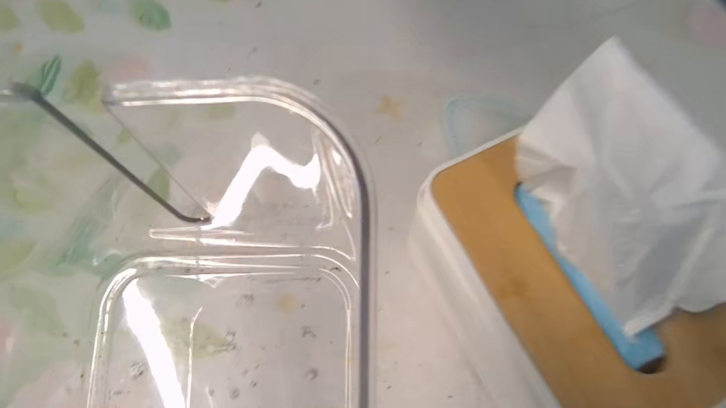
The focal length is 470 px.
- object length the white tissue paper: 120 mm
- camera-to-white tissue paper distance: 213 mm
